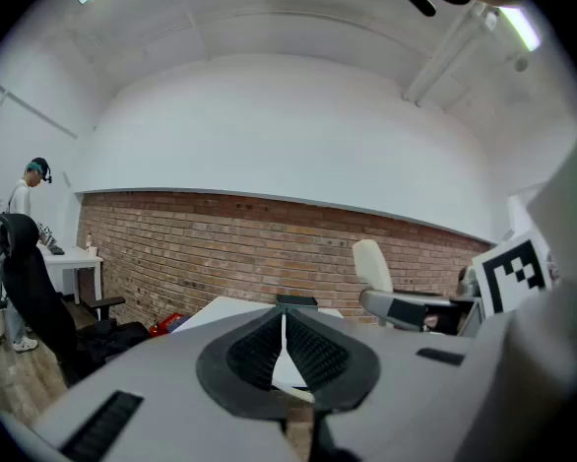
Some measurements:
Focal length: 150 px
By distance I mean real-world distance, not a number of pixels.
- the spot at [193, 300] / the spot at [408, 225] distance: 1759 mm
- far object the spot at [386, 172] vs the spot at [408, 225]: The spot at [408, 225]
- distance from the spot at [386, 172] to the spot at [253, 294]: 1235 mm
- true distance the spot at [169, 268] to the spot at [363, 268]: 1247 mm
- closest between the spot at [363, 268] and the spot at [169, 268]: The spot at [363, 268]
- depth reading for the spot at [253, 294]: 922 mm
